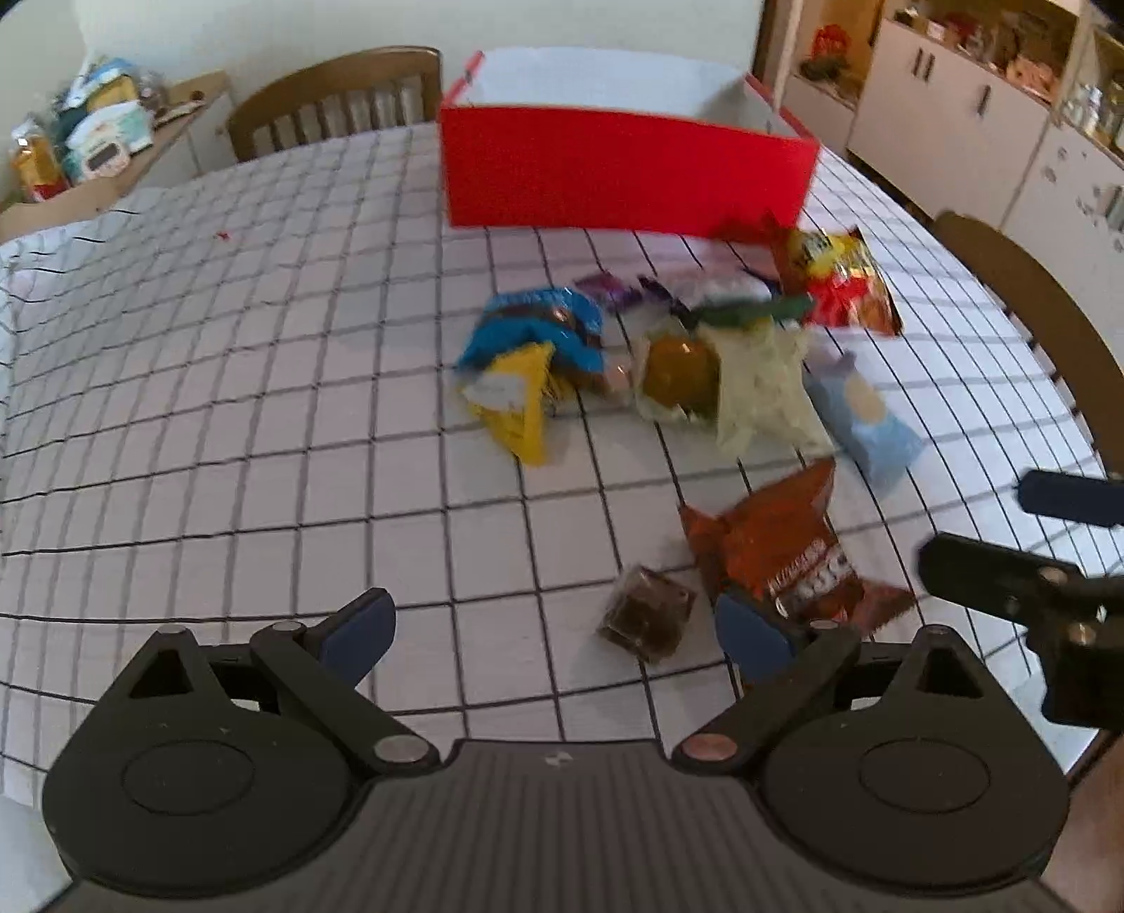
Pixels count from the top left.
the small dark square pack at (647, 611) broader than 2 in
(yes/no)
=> no
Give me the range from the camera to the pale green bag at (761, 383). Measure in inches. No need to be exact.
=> Somewhere near 10 in.
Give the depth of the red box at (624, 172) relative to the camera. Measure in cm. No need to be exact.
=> Its depth is about 33 cm.
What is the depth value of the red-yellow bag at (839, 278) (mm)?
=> That's 284 mm.
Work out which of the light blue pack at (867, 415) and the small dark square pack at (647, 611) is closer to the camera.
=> That's the small dark square pack.
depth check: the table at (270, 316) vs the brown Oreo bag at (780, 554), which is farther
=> The table is farther.
